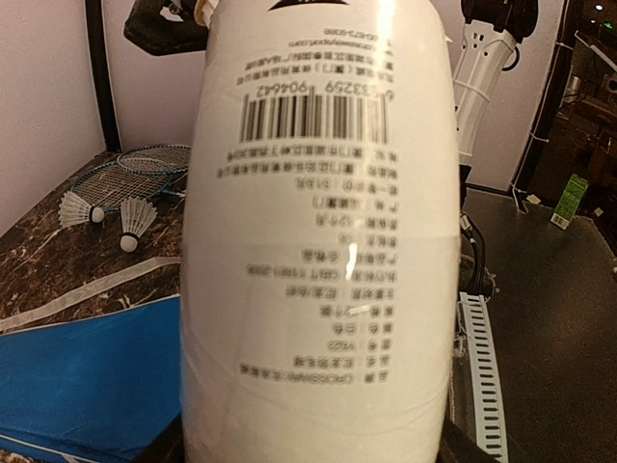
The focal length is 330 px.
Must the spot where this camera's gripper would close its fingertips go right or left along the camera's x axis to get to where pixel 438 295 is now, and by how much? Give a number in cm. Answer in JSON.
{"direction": "right", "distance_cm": 2.1}

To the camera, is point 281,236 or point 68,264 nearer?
point 281,236

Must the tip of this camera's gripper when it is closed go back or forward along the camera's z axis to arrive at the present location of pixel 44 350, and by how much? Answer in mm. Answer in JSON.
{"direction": "forward", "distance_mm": 186}

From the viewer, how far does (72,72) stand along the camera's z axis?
58.8 centimetres

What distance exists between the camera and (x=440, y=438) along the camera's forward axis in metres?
0.060

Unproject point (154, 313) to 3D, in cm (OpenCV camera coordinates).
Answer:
(-17.0, 9.4, 35.5)

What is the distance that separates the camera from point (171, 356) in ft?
1.025

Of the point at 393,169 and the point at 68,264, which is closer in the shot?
the point at 393,169

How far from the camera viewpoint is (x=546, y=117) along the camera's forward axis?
521mm

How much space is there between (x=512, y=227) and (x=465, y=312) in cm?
27.5

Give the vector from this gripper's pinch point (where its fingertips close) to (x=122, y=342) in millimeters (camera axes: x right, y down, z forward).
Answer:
(-198, 67, 224)

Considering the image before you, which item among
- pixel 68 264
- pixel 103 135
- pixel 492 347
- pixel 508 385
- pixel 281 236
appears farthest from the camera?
pixel 103 135

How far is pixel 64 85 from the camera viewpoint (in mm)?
572

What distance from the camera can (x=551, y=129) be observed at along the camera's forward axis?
20.79 inches

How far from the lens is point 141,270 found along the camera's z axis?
425 millimetres

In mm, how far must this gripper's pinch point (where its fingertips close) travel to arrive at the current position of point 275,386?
55

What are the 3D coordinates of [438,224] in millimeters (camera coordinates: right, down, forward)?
(23, -1, 52)

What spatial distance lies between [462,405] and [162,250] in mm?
442

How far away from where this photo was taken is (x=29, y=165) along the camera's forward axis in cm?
53.0

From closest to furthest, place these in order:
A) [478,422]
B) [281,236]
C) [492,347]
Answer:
1. [281,236]
2. [478,422]
3. [492,347]

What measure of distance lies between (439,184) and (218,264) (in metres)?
0.039

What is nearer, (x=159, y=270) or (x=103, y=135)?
(x=159, y=270)

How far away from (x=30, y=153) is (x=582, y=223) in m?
1.253

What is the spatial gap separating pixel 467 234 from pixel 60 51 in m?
0.907

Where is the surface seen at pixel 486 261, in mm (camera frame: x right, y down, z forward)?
(297, 46, 470)

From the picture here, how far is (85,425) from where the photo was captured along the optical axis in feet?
0.753

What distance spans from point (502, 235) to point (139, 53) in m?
0.869
